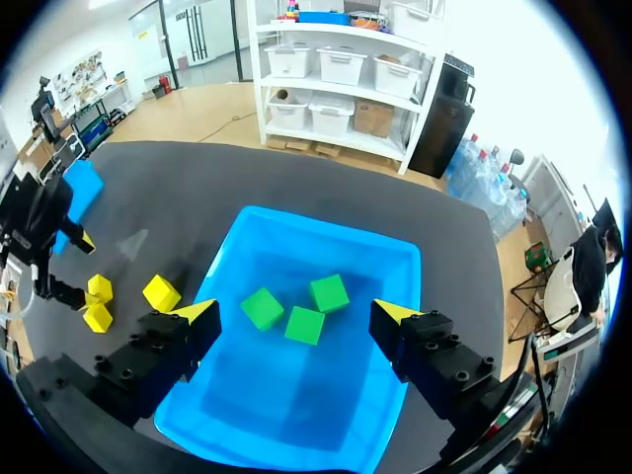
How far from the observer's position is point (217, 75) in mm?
2458

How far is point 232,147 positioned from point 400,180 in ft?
1.02

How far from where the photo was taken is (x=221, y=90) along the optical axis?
2.38m

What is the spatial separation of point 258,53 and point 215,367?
1.50 metres

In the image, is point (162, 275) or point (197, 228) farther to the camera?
point (197, 228)

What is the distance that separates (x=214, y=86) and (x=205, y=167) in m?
3.36

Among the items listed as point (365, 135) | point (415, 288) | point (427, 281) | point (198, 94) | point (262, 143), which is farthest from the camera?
point (198, 94)

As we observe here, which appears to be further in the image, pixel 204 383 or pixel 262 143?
pixel 262 143

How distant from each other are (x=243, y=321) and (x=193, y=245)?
0.407ft

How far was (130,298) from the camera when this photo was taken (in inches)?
7.87

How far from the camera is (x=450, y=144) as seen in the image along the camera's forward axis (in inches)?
43.89

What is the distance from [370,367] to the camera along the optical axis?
164 mm

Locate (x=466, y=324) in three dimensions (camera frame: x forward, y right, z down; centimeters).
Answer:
(18.7, 20.9, 12.0)

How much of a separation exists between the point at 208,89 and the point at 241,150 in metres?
3.29

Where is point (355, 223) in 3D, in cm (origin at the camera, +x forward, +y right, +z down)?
(26.9, 6.8, -0.9)

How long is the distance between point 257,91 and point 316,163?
4.098ft

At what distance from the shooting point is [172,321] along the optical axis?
0.07m

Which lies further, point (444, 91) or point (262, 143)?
point (262, 143)

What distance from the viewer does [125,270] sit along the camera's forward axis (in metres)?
0.22

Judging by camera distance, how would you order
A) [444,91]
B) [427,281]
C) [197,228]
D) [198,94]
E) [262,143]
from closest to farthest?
[427,281], [197,228], [444,91], [262,143], [198,94]

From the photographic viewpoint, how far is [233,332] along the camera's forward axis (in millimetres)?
187

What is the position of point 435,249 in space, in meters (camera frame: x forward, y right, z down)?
(0.247, 0.183, 0.026)

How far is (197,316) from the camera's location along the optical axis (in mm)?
81
